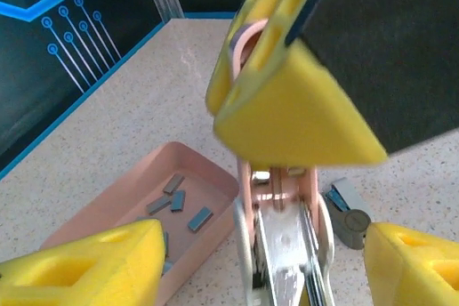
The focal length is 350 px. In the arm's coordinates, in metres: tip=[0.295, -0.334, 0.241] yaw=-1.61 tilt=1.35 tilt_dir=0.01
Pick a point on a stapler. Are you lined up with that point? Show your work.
Stapler: at (280, 265)
Going straight down, the gripper lands at: (267, 253)
Gap right in the picture ≈ 0.003 m
Gap up in the picture ≈ -0.003 m
Picture right, in the arm's axes = (cos(yaw), sin(yaw)) = (cos(-1.61), sin(-1.61)) = (-0.039, -0.999)
Picture up, in the arm's axes = (-sin(yaw), cos(yaw)) = (0.999, -0.039)
Move = gap right * picture right + gap up * picture up = 0.003 * (-0.039, -0.999) + (-0.003) * (0.999, -0.039) = (-0.003, -0.003) m
New position = tip + move = (0.295, -0.334) + (-0.003, -0.003) = (0.292, -0.337) m
Distance to move = sqrt((-0.003)^2 + (-0.003)^2) = 0.004 m
Lined up (within 0.02 m)? 0.004 < 0.02, so yes
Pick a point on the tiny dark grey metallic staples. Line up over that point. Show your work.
Tiny dark grey metallic staples: at (200, 217)
Going straight down, the gripper lands at: (267, 253)
Gap right in the picture ≈ -0.111 m
Gap up in the picture ≈ 0.159 m
Picture right, in the arm's axes = (cos(yaw), sin(yaw)) = (cos(-1.61), sin(-1.61)) = (-0.039, -0.999)
Picture up, in the arm's axes = (-sin(yaw), cos(yaw)) = (0.999, -0.039)
Move = gap right * picture right + gap up * picture up = -0.111 * (-0.039, -0.999) + 0.159 * (0.999, -0.039) = (0.163, 0.105) m
New position = tip + move = (0.295, -0.334) + (0.163, 0.105) = (0.458, -0.229) m
Distance to move = sqrt(0.163^2 + 0.105^2) = 0.194 m
Lined up to begin with (within 0.02 m)? 0.194 >= 0.02, so no
